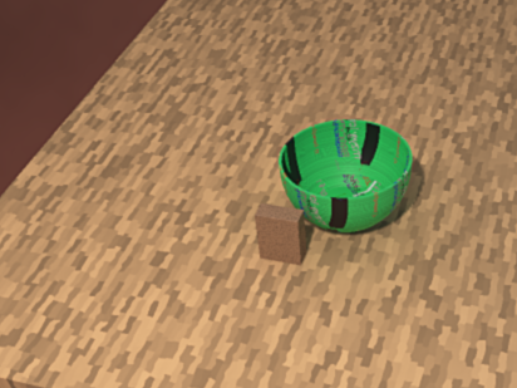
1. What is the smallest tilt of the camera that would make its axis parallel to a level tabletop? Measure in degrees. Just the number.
38
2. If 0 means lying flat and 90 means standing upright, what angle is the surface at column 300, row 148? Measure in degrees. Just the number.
83
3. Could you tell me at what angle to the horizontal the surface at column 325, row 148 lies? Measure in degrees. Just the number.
73
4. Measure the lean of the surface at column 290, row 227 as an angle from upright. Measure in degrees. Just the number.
1
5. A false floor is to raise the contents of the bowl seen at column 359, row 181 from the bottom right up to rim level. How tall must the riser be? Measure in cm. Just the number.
8.3
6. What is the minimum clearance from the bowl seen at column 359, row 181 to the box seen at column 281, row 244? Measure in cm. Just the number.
1.2
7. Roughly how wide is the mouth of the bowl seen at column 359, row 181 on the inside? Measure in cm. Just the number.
16.1
